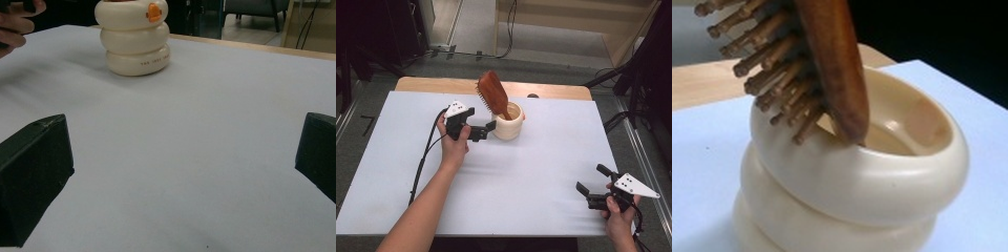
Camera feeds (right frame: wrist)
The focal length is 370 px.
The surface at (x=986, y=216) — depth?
From the lens, the surface at (x=986, y=216) is about 30 cm away.
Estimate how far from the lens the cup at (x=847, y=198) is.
The scene depth at the cup at (x=847, y=198) is 14 cm.
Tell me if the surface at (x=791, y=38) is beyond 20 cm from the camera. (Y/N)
N
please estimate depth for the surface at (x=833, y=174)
The image puts the surface at (x=833, y=174) at a depth of 14 cm.
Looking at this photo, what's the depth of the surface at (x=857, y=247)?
The surface at (x=857, y=247) appears at a camera distance of 16 cm.
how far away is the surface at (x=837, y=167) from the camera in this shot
By my estimate, the surface at (x=837, y=167) is 14 cm from the camera.
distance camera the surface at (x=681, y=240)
In camera coordinates, the surface at (x=681, y=240) has a depth of 20 cm.
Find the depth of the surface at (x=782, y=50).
The camera is separated from the surface at (x=782, y=50) by 10 cm.
